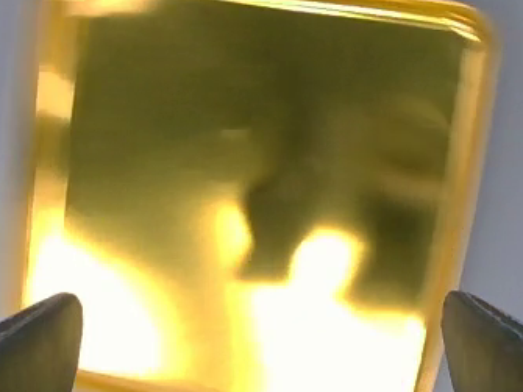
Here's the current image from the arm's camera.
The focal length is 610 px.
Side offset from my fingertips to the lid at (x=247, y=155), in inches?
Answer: left by 0.3 inches
